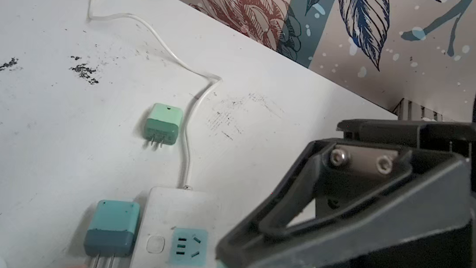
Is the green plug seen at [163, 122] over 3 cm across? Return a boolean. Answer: true
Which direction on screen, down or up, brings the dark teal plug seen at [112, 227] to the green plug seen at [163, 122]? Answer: up
